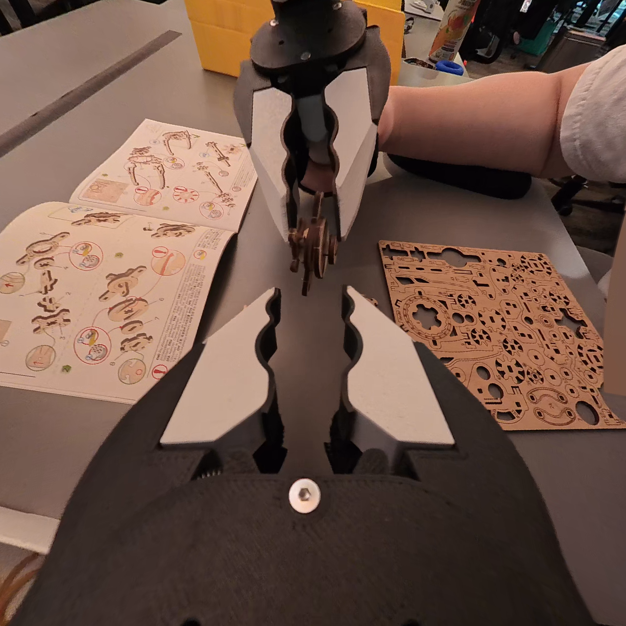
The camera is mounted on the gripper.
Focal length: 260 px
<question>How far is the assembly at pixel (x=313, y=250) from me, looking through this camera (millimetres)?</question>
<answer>approximately 130 millimetres</answer>
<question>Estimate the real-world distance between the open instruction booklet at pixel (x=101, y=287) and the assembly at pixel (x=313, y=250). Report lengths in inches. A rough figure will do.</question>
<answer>approximately 6 inches</answer>
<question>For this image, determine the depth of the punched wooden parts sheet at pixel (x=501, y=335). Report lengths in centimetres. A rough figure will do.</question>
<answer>approximately 21 centimetres</answer>
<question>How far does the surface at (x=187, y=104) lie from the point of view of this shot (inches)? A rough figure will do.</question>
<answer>approximately 13 inches</answer>
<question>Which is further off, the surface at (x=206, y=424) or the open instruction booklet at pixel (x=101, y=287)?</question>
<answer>the open instruction booklet at pixel (x=101, y=287)</answer>
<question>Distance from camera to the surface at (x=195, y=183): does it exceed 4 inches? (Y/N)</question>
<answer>Y</answer>
